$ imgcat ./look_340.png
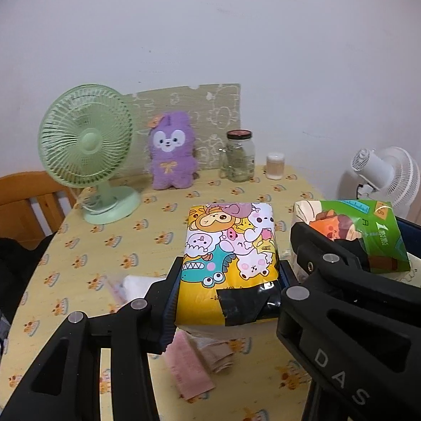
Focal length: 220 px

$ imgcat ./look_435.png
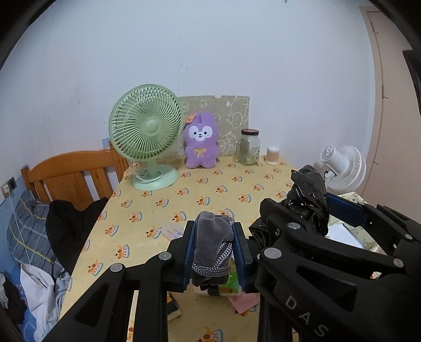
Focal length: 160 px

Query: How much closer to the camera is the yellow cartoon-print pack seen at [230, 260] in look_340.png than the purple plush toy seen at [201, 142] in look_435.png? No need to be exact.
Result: 19 inches
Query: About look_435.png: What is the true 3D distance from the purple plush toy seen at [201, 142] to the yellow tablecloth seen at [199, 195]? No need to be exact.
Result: 9 inches
